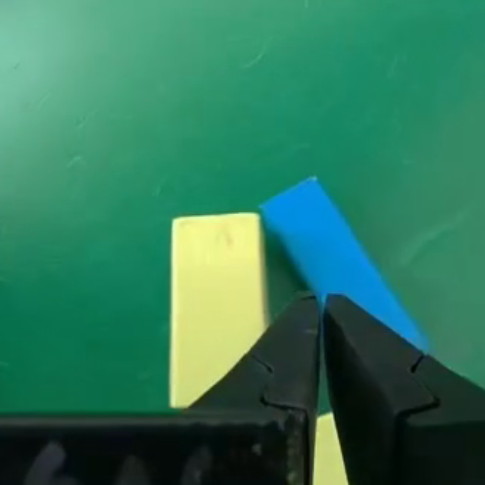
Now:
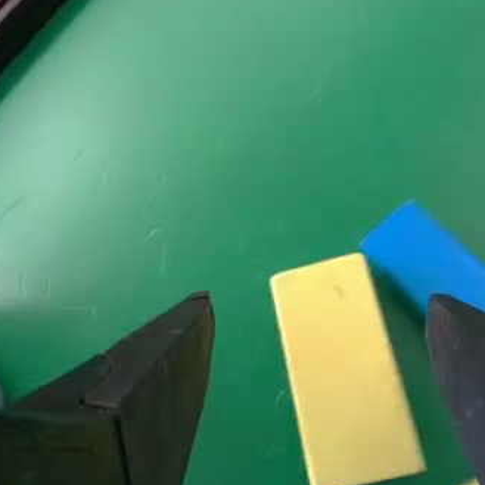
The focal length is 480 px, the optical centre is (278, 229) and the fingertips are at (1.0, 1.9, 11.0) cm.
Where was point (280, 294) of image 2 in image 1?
[178, 234]
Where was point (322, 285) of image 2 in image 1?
[216, 234]
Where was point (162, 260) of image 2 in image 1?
[77, 185]
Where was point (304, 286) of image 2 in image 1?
[200, 232]
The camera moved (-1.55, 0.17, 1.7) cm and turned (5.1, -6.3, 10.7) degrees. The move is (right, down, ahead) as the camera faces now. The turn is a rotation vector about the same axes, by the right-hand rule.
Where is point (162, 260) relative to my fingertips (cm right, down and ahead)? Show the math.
In image 1: (77, 185)
Lens distortion: small
Without the rotation = (77, 185) rotated by (-5.1, 6.3, -10.7) degrees = (136, 260)
Shift in x = 136 − 162 = -26 px
Pixels from centre = 136 − 278 = -142 px
Depth = (focal length × move right − pixels from centre × move ahead) / shift = (480 × (-1.55) − (-142) × 1.7) / (-26) = (-744 − (-241.4)) / (-26) = -502.6 / (-26) = 19.3 cm
Right of the camera = (x − centre x) × depth / focal length = (162 − 278) × 19.3 / 480 = -4.7 cm
Down from the camera = (y − centre y) × depth / focal length = (260 − 229) × 19.3 / 480 = 1.2 cm
From the fingertips = (right, down, depth) − fingertips = (-4.7, 1.2, 19.3) − (1.0, 1.9, 11.0) = (-5.7, -0.7, 8.3) cm
Would closing now pinch that exact spot? no
